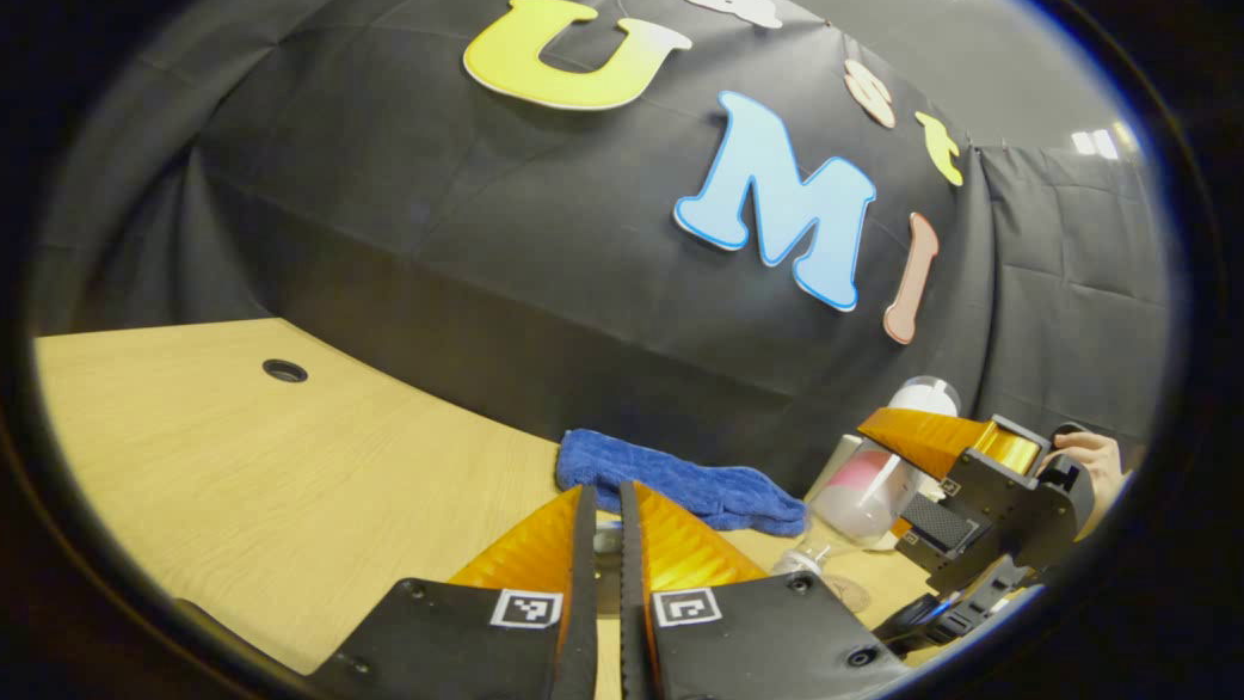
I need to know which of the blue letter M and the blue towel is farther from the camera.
the blue letter M
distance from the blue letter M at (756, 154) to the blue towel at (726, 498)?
about 60.7 centimeters
